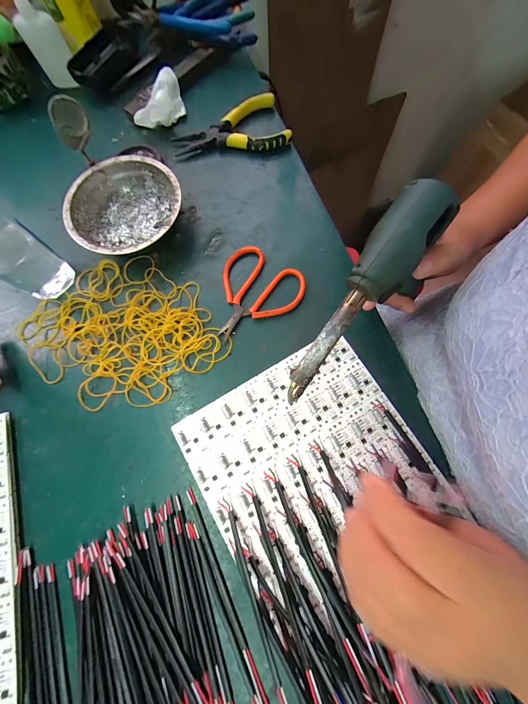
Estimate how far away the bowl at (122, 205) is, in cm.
30.7
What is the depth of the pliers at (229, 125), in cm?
33.9
